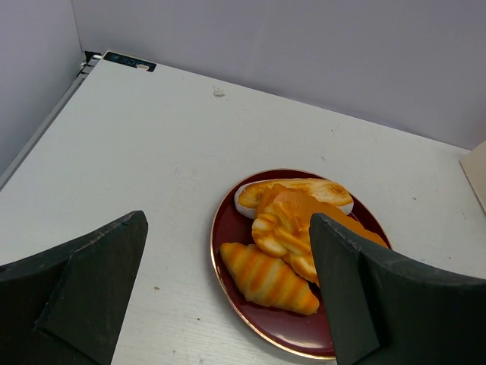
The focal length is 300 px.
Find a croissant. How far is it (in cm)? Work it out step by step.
Position in the image: (266, 277)
Edges: (221, 256), (317, 309)
Size in the image = √((317 − 221)² + (309 − 256)²) = 110 px
Actual size ≈ 14.8 cm
Depth = focal length × actual size ÷ size in the image = 300 × 14.8 ÷ 110 = 40.4 cm
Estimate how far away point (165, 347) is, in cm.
35.6
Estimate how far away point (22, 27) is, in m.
0.47
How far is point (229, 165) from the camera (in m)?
0.55
